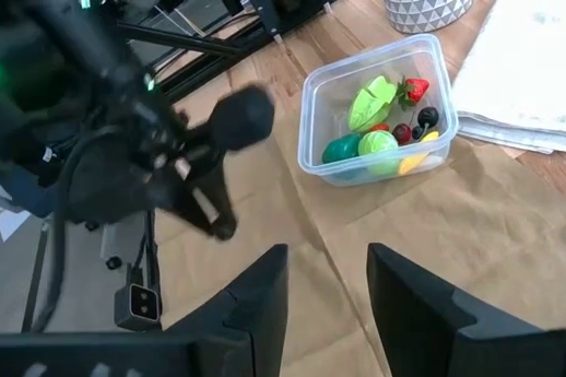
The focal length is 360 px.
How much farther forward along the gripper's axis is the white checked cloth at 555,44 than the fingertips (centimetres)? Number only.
33.5
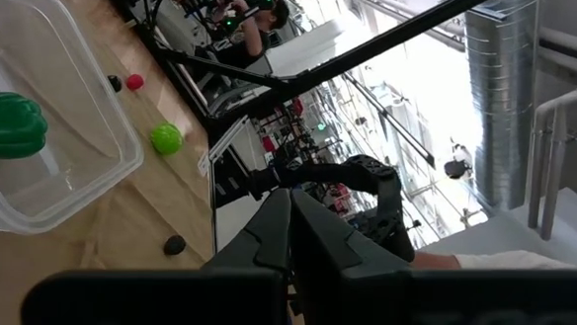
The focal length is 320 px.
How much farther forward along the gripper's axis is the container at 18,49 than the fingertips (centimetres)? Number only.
21.0
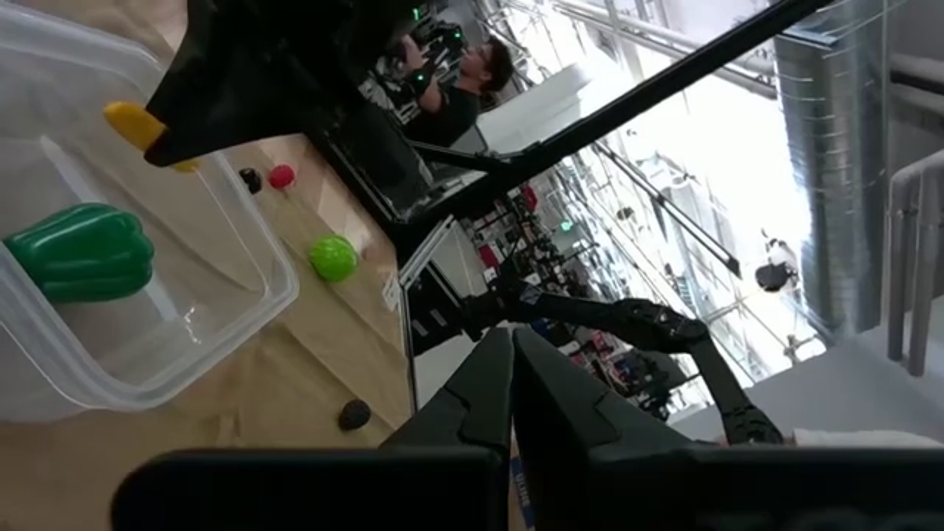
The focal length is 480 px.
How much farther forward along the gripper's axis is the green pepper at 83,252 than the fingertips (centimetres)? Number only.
10.3
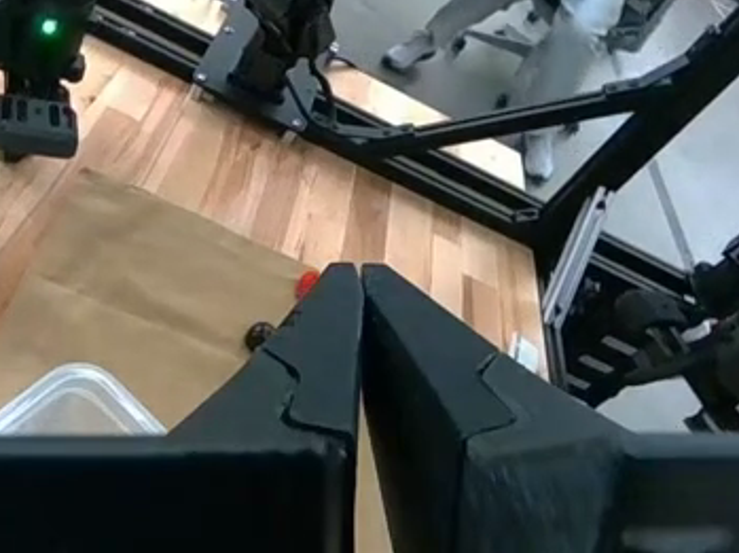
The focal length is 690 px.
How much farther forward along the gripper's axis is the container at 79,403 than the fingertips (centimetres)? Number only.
22.1
